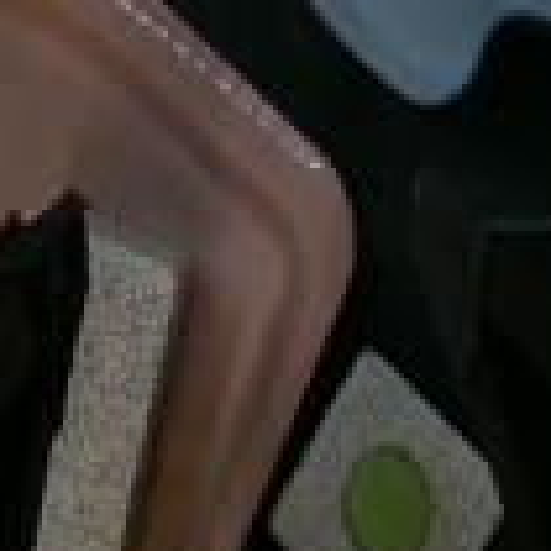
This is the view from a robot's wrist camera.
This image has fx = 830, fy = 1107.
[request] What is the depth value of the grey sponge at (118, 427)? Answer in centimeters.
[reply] 19.4 cm
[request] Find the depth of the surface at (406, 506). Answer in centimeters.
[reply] 20.6 cm
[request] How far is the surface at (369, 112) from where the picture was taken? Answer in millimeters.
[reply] 209 mm
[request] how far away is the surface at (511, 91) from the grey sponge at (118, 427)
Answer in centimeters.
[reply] 11.2 cm
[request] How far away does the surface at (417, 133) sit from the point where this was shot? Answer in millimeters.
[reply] 208 mm
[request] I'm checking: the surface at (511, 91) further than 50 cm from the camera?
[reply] no
